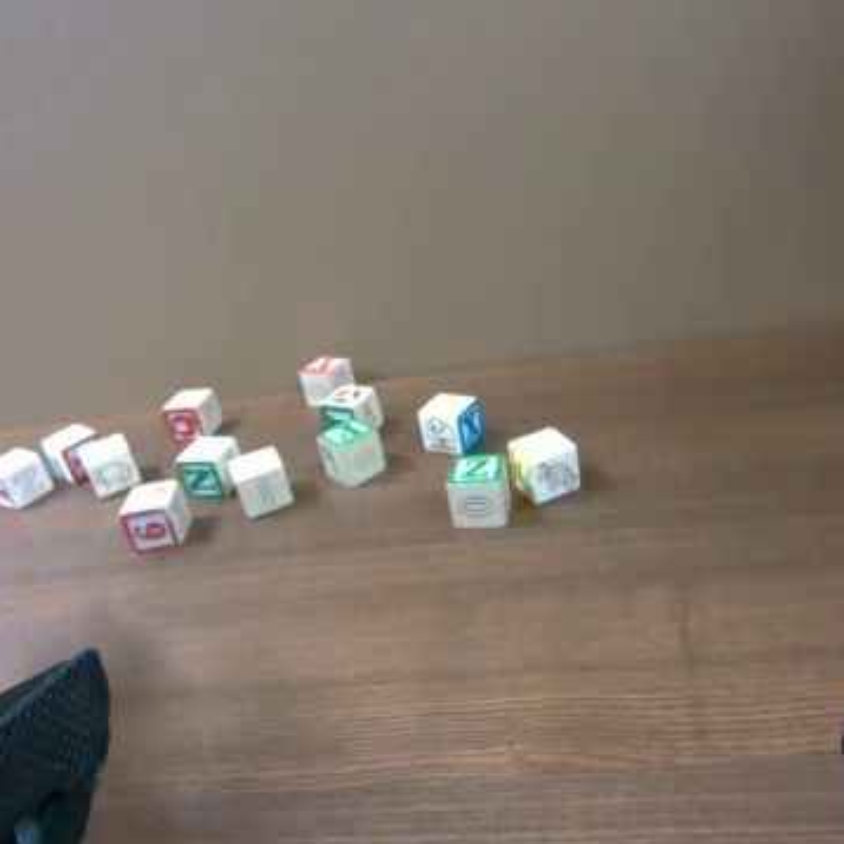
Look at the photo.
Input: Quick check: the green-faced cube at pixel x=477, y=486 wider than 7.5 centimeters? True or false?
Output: False
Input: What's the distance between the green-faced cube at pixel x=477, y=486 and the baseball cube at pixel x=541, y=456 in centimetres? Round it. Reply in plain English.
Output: It's about 4 centimeters.
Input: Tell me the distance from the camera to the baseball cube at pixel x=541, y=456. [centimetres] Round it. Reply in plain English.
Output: Around 44 centimeters.
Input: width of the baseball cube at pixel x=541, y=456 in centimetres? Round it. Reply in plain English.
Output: Probably around 4 centimeters.
